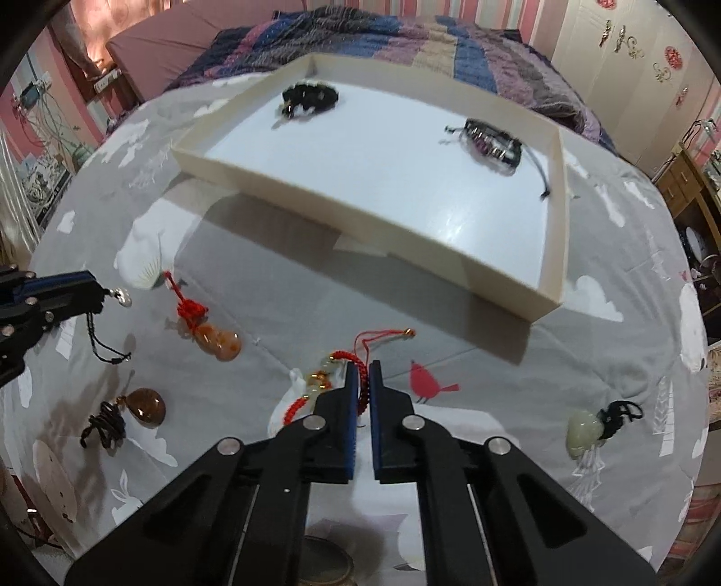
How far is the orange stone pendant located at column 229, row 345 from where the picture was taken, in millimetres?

approximately 150 mm

